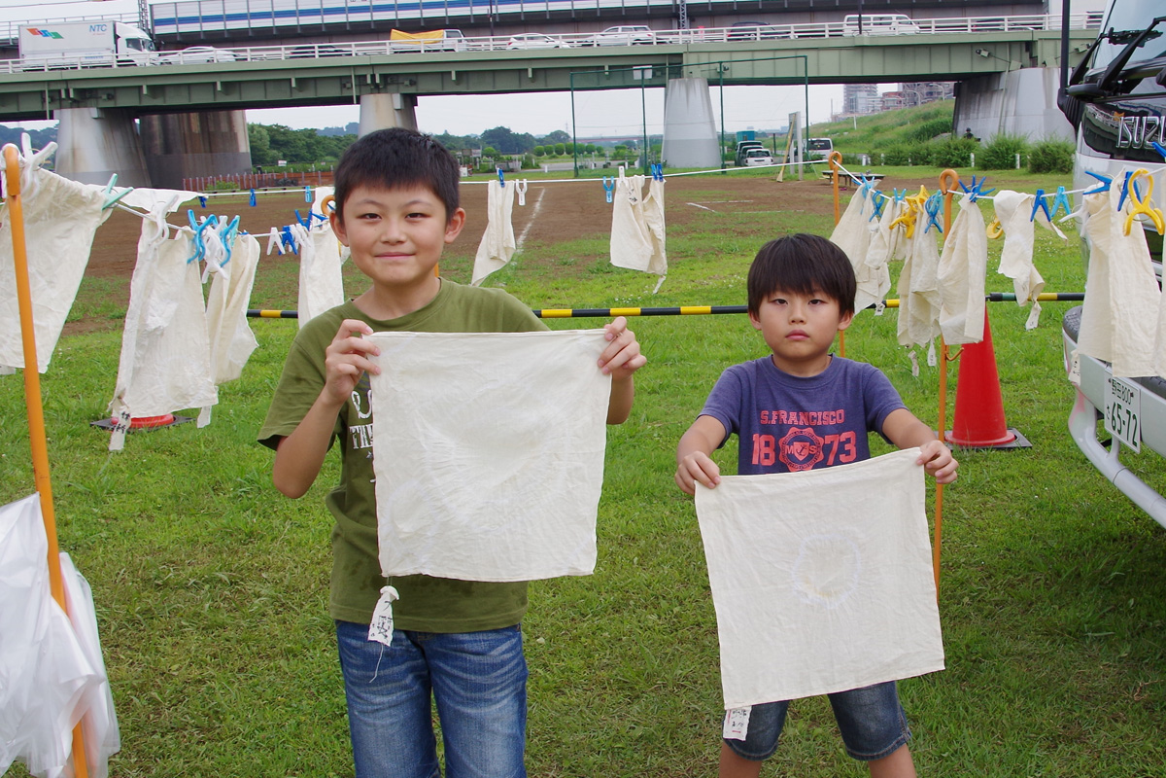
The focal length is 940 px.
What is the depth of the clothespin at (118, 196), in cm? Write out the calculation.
Edge pixels: (102, 210), (131, 186)
Actual span ≈ 9.9 cm
Span in the image = √((131 - 102)² + (210 - 186)²) = 38 px
Distance = focal length · actual span / span in the image = 940 · 9.9 / 38 = 244.9 cm
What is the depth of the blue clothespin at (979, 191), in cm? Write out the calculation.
Edge pixels: (968, 200), (995, 187)
Actual span ≈ 10.0 cm
Span in the image = √((995 - 968)² + (200 - 187)²) = 30 px
Distance = focal length · actual span / span in the image = 940 · 10.0 / 30 = 313.3 cm
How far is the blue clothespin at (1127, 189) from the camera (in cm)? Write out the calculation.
Edge pixels: (1126, 171), (1119, 211)
Actual span ≈ 10.0 cm
Span in the image = √((1126 - 1119)² + (211 - 171)²) = 41 px
Distance = focal length · actual span / span in the image = 940 · 10.0 / 41 = 229.3 cm
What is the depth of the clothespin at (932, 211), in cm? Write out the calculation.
Edge pixels: (939, 190), (939, 232)
Actual span ≈ 16.0 cm
Span in the image = 232 - 190 = 42 px
Distance = focal length · actual span / span in the image = 940 · 16.0 / 42 = 358.1 cm
